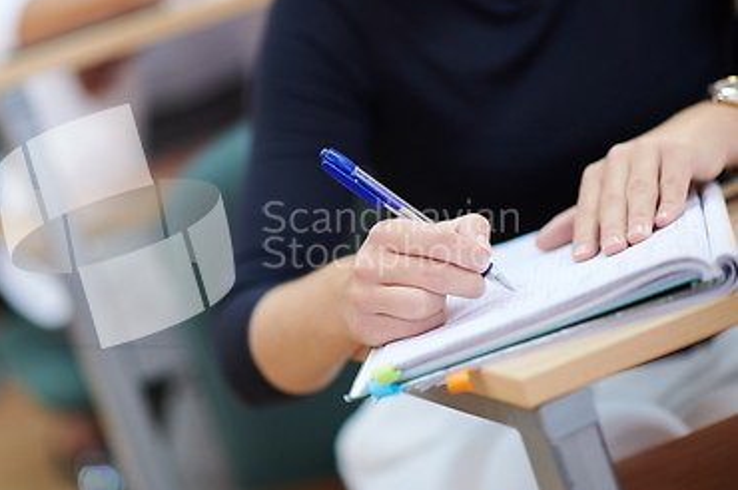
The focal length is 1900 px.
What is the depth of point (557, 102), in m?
1.40
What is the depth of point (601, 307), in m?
1.02
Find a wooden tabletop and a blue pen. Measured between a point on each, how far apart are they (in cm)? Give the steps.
Wooden tabletop: pixel (100, 42), depth ≈ 189.4 cm
Blue pen: pixel (383, 198), depth ≈ 112.1 cm
Gap in the image plane ≈ 27.7 cm
Depth gap = 189.4 - 112.1 = 77.3 cm
Total distance = √(gap in the image plane² + depth gap²) = √(27.7² + 77.3²) = 82.1 cm
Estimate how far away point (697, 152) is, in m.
1.15
